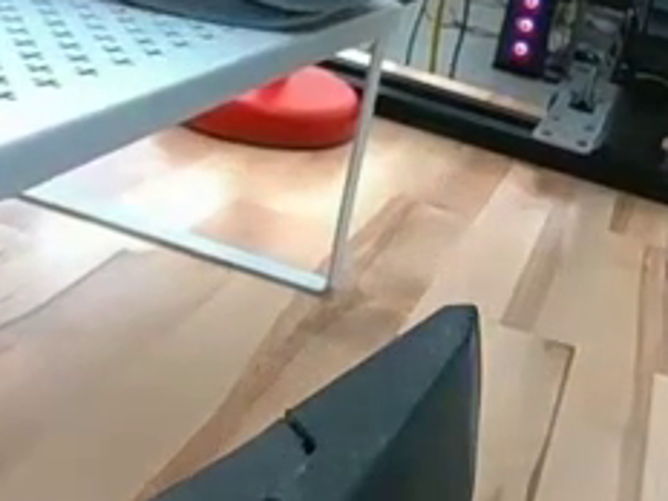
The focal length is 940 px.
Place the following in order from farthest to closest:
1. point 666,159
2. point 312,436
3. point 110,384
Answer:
point 666,159
point 110,384
point 312,436

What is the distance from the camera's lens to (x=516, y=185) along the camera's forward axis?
0.68m

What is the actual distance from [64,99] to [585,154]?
0.55 metres

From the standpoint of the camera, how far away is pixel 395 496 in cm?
7.5

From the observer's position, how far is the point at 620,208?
67.1 centimetres

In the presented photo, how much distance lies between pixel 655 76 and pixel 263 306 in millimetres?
419

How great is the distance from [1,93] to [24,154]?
1.07 inches

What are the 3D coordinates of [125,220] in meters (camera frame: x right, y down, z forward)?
(-0.106, -0.017, 0.537)

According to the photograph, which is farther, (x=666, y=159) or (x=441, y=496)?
(x=666, y=159)

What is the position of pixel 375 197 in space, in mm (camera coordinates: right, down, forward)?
(29, -35, 621)

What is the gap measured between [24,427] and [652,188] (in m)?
0.52

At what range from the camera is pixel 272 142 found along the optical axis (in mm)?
669

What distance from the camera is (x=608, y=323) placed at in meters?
0.51

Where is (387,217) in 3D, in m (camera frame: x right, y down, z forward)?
(0.035, -0.021, 0.594)

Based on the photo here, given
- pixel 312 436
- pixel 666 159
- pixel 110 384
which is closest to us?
pixel 312 436

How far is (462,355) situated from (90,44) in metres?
0.22

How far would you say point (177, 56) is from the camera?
0.955 feet

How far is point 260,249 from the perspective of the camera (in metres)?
0.54

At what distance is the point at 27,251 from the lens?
48.8 cm

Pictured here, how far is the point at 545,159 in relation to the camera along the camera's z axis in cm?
72.1

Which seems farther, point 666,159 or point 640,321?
point 666,159

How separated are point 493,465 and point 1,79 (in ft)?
0.77
